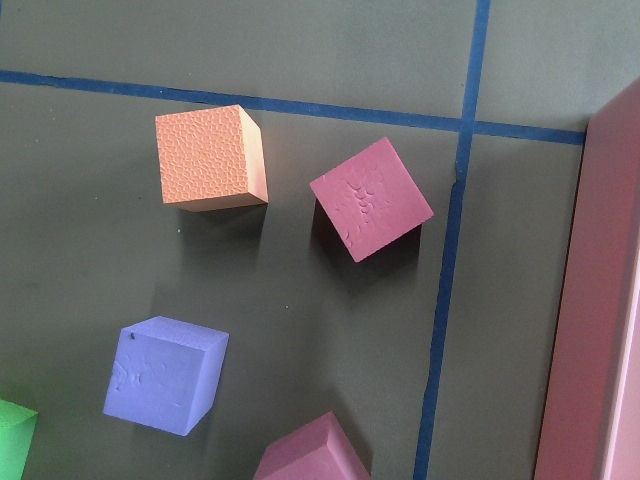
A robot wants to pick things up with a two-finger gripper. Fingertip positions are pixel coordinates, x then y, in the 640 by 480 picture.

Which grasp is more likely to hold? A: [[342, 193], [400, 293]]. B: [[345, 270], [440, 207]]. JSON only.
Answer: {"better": "B", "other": "finger_hits_object"}

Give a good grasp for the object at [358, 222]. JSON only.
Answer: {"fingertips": [[321, 233], [419, 173]]}

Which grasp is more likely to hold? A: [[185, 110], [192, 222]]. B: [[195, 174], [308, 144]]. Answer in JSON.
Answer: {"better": "A", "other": "finger_hits_object"}

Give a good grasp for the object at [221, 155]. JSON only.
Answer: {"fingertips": [[180, 212], [247, 109]]}

